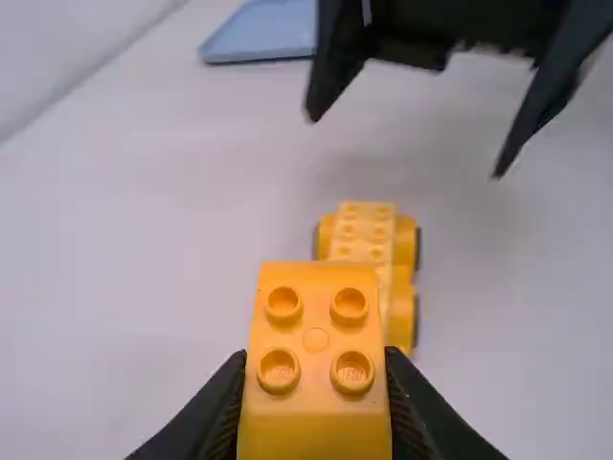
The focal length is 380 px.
Q: Give the depth of pixel (100, 112) relative to the camera. Roughly is fine.
A: 45 centimeters.
Q: What's the distance to pixel (133, 150) from the camera position? Roughly is fine.
A: 37 centimeters.
Q: Measure how much further back pixel (455, 110) is relative to pixel (16, 262). Roughly is fine.
A: 7 centimeters.
Q: What is the distance between the camera and pixel (404, 174)? Roughly is fine.
A: 29 centimeters.
Q: Estimate the camera's range to pixel (487, 67). Roughly is fine.
A: 40 centimeters.
Q: Pixel (372, 393) — depth? Roughly is fine.
A: 8 centimeters.
Q: Give an estimate of the distance between pixel (372, 393) and pixel (487, 67). Roughly is fine.
A: 42 centimeters.
